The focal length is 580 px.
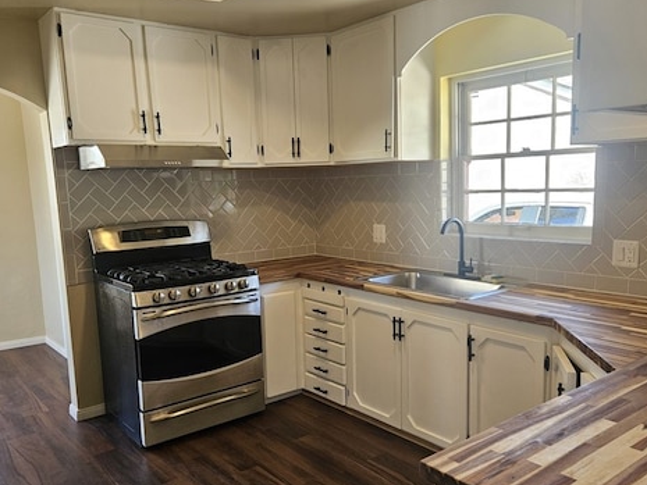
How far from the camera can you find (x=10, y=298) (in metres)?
5.05

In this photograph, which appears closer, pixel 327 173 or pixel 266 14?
pixel 266 14

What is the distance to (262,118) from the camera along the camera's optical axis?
3673 mm

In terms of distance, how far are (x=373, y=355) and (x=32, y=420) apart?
6.98ft

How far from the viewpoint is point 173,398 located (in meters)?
3.09

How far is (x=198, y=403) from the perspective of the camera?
318 centimetres

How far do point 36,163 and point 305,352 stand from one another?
9.35 ft

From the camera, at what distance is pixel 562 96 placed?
2.93 meters

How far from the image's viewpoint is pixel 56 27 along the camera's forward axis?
9.77 ft

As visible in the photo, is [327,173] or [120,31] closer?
[120,31]

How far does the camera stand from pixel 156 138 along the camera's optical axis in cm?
331

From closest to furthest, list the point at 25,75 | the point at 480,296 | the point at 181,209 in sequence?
the point at 480,296 < the point at 25,75 < the point at 181,209

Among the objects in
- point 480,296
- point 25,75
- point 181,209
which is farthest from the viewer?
point 181,209

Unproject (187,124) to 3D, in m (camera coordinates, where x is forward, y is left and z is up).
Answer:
(3.42, 0.79, 0.68)

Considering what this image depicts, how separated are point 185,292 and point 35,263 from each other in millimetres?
2767

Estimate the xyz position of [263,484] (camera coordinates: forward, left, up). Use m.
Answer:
(2.65, 0.28, -1.12)

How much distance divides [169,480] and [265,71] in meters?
2.42

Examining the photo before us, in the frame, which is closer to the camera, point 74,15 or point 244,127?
point 74,15

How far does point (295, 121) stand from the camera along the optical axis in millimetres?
3722

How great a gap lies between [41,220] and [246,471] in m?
3.14

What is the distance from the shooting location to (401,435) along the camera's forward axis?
3080mm

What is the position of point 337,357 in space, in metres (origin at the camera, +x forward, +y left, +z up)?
(3.40, -0.08, -0.68)

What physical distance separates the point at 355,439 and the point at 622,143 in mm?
1933
